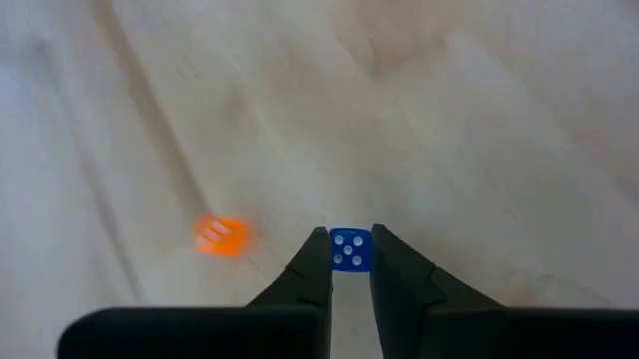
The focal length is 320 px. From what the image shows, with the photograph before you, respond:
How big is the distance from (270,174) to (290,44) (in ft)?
0.204

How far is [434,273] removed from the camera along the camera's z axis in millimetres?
72

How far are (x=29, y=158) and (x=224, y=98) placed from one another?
0.112 m

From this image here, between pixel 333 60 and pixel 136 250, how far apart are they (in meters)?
0.121

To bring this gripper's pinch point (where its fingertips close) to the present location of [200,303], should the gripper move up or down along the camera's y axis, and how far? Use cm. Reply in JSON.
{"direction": "down", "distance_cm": 3.0}

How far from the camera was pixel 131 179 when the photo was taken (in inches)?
5.92

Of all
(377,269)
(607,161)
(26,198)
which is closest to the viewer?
(377,269)

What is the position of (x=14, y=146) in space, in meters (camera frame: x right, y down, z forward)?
(-0.165, -0.020, 0.171)

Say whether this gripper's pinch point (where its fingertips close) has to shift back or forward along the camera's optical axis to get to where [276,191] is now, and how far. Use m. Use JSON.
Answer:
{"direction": "forward", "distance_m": 0.024}

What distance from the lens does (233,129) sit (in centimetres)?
14.5

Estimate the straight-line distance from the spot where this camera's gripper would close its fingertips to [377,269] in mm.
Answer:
22

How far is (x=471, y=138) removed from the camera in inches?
4.81

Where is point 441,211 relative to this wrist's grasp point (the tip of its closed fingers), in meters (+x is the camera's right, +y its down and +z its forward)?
(0.034, -0.008, 0.009)

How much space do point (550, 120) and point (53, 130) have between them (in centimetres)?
23.1

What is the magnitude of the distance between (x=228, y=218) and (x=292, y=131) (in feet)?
0.148

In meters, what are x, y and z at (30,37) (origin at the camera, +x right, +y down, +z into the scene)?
(-0.171, -0.085, 0.188)

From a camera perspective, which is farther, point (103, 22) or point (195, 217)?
point (103, 22)

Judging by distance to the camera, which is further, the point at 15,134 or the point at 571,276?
the point at 15,134

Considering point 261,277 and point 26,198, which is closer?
point 261,277

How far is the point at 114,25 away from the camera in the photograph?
0.176m

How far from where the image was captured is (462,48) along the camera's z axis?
13.1 cm

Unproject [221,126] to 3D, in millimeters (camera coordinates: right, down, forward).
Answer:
(-46, -26, 147)

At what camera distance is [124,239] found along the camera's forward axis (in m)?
0.144

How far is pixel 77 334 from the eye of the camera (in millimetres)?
35

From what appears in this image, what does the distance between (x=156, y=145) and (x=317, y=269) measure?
0.116m

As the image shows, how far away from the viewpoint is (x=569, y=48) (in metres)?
0.122

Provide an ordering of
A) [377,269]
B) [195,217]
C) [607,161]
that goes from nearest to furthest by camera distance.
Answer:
[377,269] → [607,161] → [195,217]
